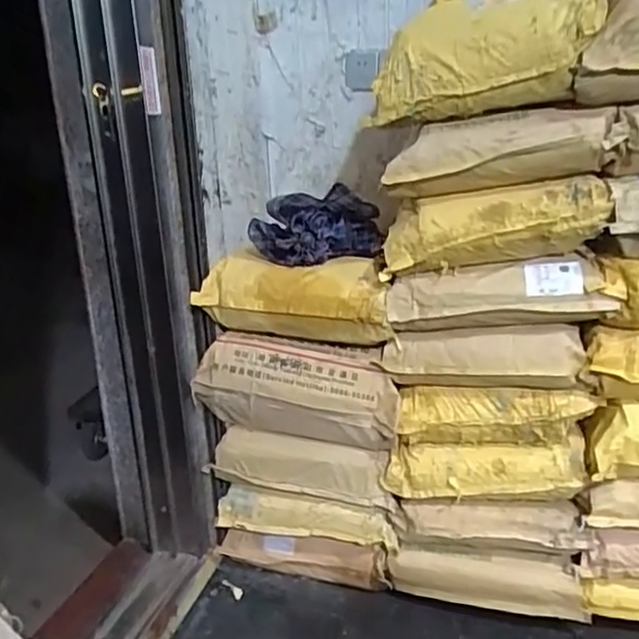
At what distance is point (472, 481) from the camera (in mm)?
1321

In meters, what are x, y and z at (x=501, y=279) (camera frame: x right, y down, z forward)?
(0.357, -0.079, 1.243)

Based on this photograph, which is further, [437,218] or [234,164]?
[234,164]

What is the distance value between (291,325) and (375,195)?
436 millimetres

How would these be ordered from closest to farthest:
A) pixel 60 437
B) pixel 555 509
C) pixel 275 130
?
pixel 555 509 → pixel 275 130 → pixel 60 437

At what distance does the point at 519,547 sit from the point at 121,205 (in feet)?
3.623

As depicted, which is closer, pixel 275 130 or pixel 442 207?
pixel 442 207

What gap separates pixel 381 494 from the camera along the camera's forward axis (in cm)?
139.4

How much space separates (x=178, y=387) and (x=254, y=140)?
0.663 m

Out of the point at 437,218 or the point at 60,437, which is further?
the point at 60,437

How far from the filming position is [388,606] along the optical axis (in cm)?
141.4

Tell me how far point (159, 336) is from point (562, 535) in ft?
3.125

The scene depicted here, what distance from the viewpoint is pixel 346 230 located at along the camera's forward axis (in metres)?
1.414

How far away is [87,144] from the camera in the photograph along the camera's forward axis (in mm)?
1311

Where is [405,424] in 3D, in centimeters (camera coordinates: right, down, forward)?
(18.5, 22.6, 136.6)

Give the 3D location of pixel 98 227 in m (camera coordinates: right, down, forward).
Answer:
(-0.478, -0.200, 1.379)

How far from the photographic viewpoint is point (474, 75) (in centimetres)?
108.6

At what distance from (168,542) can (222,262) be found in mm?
723

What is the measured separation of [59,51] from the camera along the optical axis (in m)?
1.270

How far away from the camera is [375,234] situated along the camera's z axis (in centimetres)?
141.9

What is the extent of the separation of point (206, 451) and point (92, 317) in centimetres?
41.1

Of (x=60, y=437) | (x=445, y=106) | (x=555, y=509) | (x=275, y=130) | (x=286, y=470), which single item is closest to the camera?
(x=445, y=106)

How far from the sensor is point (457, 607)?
4.491 ft
